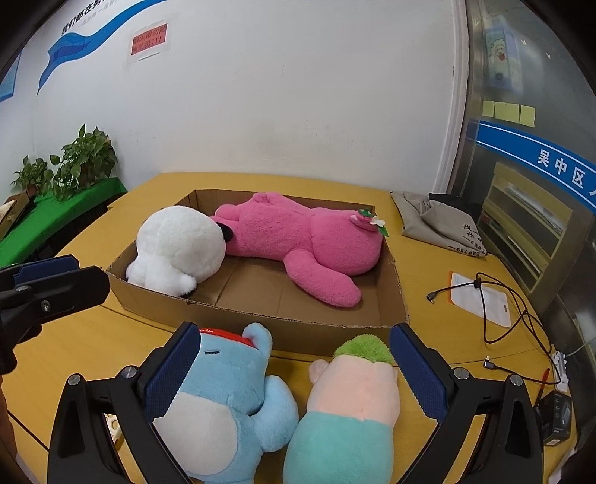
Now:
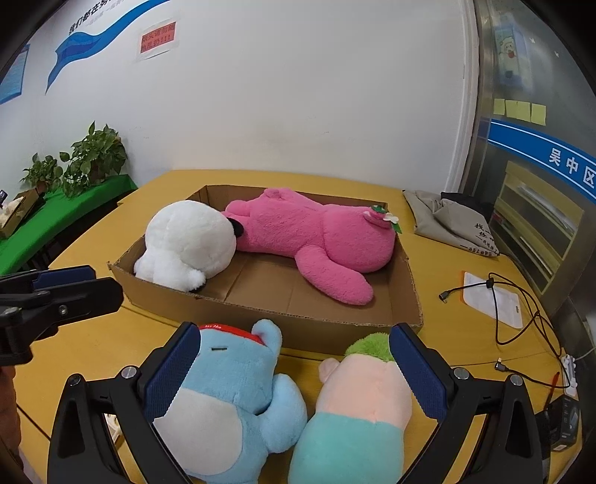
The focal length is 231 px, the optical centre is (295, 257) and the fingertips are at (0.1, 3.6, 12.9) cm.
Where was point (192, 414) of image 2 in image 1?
[189, 416]
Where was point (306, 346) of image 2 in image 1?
[295, 348]
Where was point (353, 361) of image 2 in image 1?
[342, 362]
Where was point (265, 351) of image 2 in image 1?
[256, 354]
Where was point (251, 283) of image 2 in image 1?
[241, 286]
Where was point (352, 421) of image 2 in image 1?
[341, 419]
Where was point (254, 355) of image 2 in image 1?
[246, 358]
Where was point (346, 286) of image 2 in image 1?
[335, 289]
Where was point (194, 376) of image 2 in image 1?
[189, 379]
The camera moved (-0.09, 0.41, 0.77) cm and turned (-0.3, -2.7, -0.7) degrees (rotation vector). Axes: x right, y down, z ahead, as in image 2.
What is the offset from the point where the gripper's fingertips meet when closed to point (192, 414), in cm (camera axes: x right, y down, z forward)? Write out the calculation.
Match in image 1: (189, 416)
Lens distortion: too large to triangulate
Depth ≈ 13.7 cm
Right of the camera ≈ -8.1 cm
Down from the camera ≈ 12.4 cm
From the fingertips = (right, down, depth) − fingertips = (-8.1, 12.4, 13.7) − (0.1, 3.6, 12.9) = (-8.2, 8.8, 0.8) cm
Between the fingers? no
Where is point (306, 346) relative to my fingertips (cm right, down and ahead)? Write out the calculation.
Match in image 1: (295, 348)
Lens distortion: small
With the camera's turn undone = (295, 348) rotated by (0.3, 2.7, 0.7) degrees = (305, 347)
Parallax in x = 305 − 306 = -1 px, too small to triangulate
Depth ≈ 27.4 cm
Right of the camera ≈ 1.3 cm
Down from the camera ≈ 11.2 cm
From the fingertips = (right, down, depth) − fingertips = (1.3, 11.2, 27.4) − (0.1, 3.6, 12.9) = (1.2, 7.6, 14.5) cm
Between the fingers? no
